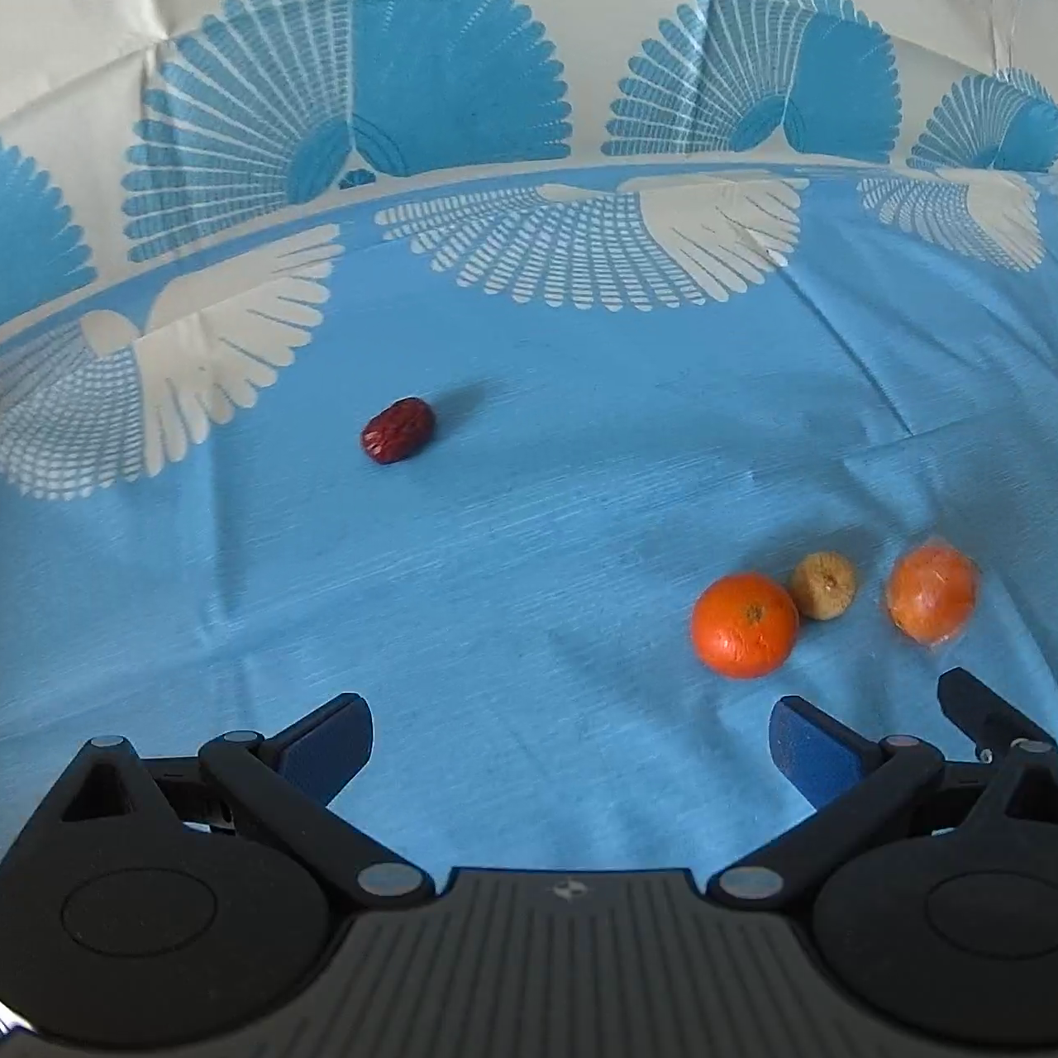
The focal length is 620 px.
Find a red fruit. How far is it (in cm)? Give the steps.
Location: (407, 423)
Endpoints: (367, 454), (431, 409)
Span in the image = sqrt((431 - 367)**2 + (454 - 409)**2) = 78 px
Real span ~ 3.2 cm
Distance = focal length * real span / span in the image = 620 * 3.2 / 78 = 25.4 cm
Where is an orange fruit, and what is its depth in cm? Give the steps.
Location: (746, 617)
Endpoints: (745, 573), (745, 678)
Span in the image = 678 - 573 = 105 px
Real span ~ 3.5 cm
Distance = focal length * real span / span in the image = 620 * 3.5 / 105 = 20.7 cm
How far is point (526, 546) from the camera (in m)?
0.229
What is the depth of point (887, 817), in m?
0.070
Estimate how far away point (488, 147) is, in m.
0.310
